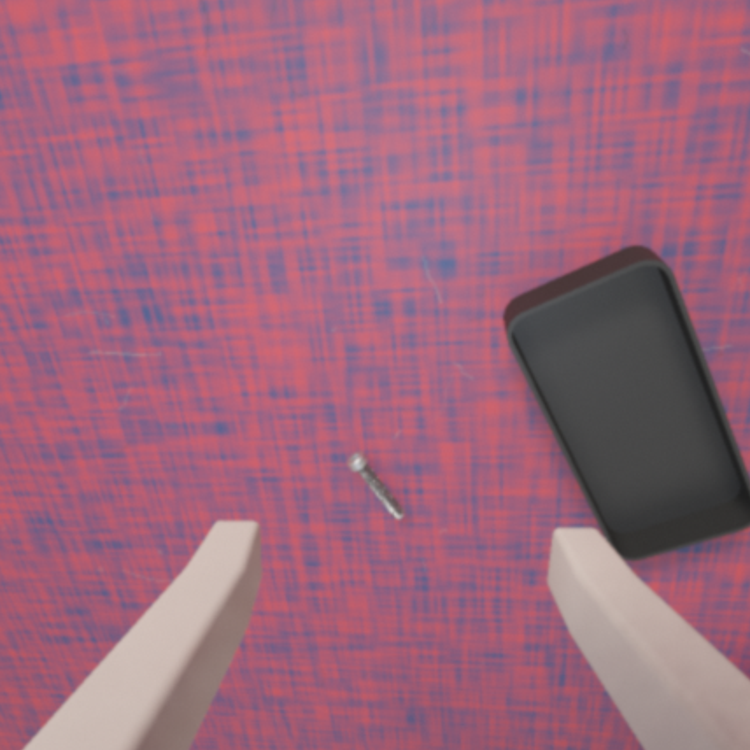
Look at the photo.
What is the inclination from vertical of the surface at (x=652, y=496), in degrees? 90
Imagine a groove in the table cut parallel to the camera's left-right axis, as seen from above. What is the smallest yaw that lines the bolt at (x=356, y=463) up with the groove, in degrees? 56
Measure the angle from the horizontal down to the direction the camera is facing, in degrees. 62
